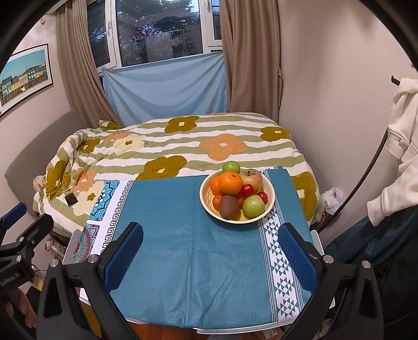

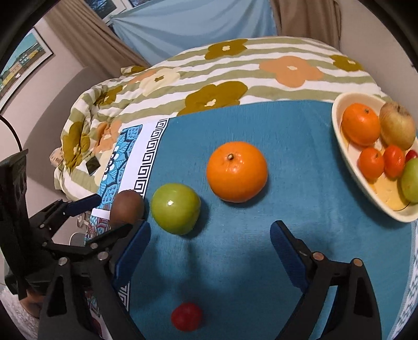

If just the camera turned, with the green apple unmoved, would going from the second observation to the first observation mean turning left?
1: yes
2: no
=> 1
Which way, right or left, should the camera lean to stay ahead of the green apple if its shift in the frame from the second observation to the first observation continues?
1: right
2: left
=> 1
